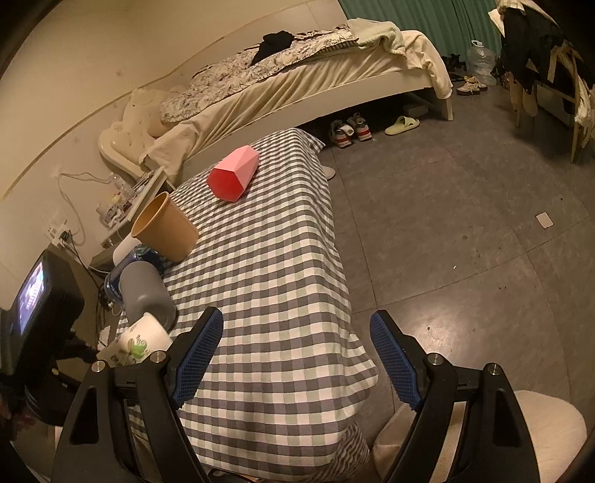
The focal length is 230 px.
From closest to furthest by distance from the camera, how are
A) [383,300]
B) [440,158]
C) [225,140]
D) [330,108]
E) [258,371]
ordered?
1. [258,371]
2. [383,300]
3. [440,158]
4. [330,108]
5. [225,140]

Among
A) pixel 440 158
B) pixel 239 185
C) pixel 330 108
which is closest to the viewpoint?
pixel 239 185

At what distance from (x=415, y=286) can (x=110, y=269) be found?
4.091ft

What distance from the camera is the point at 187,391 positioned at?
66 mm

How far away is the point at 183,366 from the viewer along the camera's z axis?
68 millimetres

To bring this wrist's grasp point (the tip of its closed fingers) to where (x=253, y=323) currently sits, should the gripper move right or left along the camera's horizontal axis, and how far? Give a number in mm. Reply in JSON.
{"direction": "left", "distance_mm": 44}

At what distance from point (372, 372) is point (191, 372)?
177 mm

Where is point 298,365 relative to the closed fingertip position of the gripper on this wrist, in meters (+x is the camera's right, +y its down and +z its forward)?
(0.000, 0.057, 0.040)

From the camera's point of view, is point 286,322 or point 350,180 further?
point 350,180

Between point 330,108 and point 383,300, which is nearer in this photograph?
point 383,300

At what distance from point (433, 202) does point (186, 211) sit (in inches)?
33.60

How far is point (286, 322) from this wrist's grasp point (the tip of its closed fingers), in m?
0.074

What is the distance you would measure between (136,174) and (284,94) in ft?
3.544

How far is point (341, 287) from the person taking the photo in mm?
242

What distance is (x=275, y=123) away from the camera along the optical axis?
3.555 feet

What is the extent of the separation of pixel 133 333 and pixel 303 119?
3.930 ft

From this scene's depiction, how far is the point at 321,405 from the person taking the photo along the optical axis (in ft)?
0.464

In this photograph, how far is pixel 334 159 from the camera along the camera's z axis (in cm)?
121.5

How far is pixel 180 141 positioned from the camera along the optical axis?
1.150 meters

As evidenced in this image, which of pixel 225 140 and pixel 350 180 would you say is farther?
pixel 225 140

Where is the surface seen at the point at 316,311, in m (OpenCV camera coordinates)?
(0.016, 0.053, 0.192)

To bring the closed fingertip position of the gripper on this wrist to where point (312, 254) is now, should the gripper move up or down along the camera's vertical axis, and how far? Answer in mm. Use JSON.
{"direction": "up", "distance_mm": 32}

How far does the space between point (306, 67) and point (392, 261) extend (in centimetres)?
100.6

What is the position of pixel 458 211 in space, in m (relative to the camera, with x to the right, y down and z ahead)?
(0.610, -0.144, 0.708)

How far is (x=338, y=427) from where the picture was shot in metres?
0.128

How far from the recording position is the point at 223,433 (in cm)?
15.0

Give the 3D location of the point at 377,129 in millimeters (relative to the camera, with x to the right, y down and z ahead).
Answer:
(502, -761, 1242)
